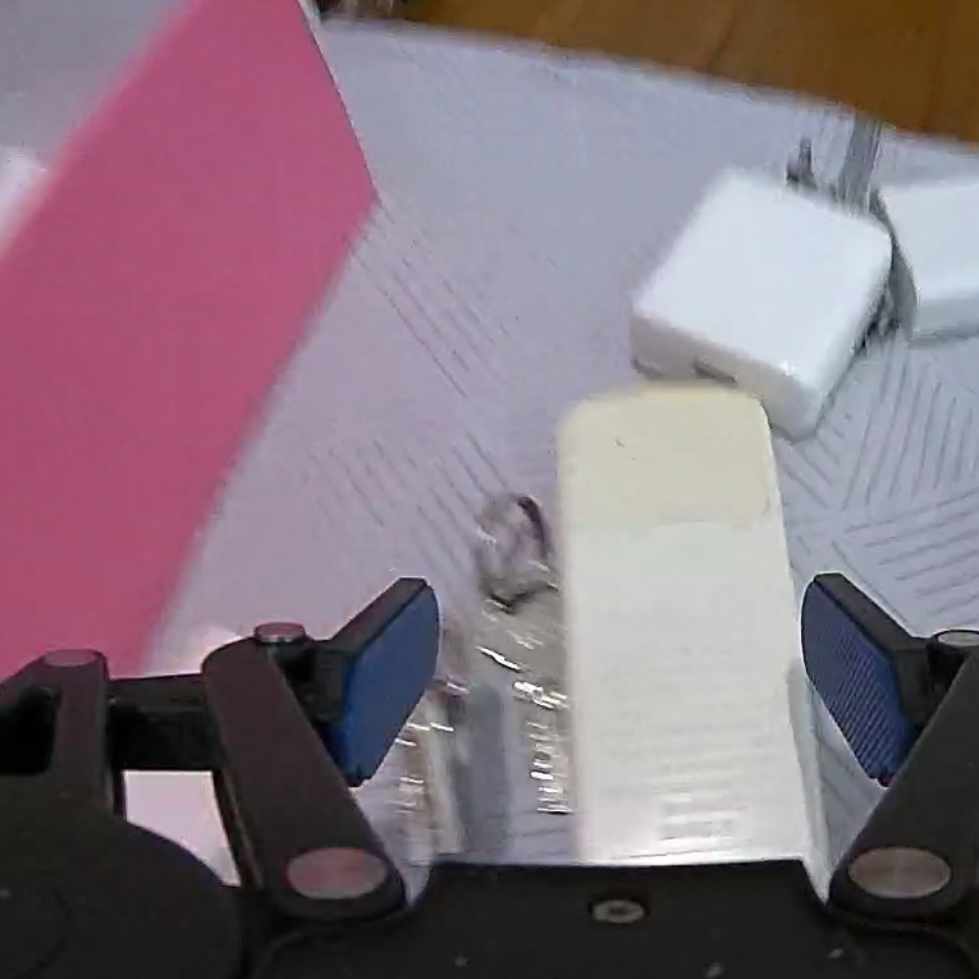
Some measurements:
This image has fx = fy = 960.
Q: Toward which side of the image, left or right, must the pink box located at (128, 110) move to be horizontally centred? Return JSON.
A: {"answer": "right"}
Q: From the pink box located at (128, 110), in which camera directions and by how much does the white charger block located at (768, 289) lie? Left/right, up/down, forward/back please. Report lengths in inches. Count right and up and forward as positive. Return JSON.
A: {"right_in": 6.0, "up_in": -1.5, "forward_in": 1.9}
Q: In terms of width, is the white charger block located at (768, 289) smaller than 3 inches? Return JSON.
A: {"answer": true}
